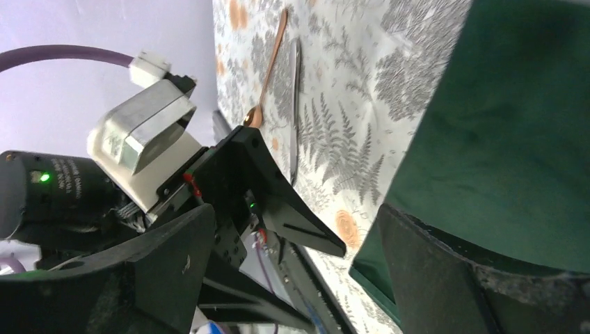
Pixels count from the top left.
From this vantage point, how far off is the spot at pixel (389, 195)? Approx. 24.3 centimetres
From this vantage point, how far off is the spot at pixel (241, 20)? Approx. 43.6 centimetres
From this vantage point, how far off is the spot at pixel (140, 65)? Approx. 15.9 centimetres
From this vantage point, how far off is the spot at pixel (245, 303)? Approx. 19.6 centimetres
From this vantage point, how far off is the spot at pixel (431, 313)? Approx. 8.9 centimetres
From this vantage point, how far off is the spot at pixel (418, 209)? Approx. 21.9 centimetres
